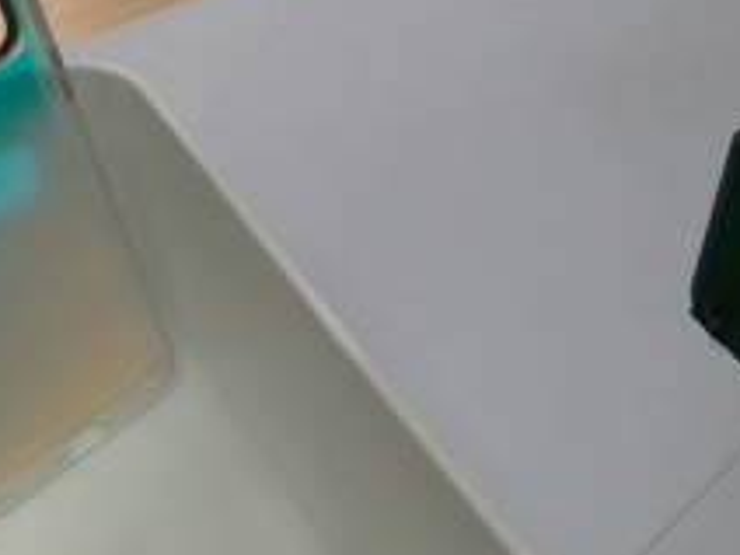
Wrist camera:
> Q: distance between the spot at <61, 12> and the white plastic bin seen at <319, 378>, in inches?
11.7
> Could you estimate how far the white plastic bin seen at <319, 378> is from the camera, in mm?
174
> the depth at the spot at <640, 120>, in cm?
35.3
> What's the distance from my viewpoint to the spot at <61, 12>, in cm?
37.2
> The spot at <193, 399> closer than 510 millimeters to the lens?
Yes.
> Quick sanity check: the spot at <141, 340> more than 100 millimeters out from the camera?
Yes.
